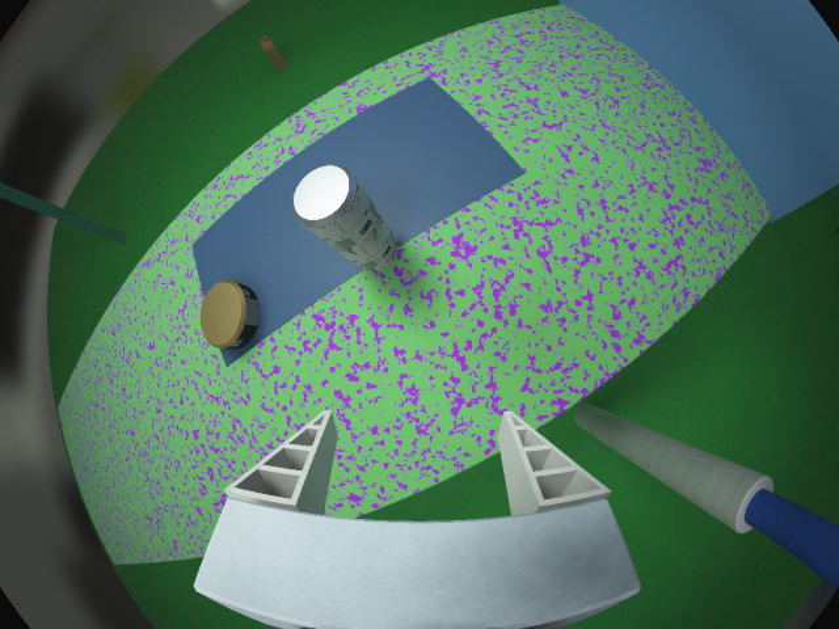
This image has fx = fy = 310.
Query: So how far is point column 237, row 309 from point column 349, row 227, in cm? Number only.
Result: 19.6
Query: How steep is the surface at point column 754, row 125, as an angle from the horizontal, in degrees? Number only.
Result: 90
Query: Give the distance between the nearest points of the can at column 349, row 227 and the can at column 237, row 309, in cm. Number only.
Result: 13.4
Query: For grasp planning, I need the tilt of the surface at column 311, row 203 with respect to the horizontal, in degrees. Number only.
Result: 0
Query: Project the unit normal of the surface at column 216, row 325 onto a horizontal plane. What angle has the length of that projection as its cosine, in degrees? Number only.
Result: 90
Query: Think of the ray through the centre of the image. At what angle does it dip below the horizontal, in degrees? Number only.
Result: 78
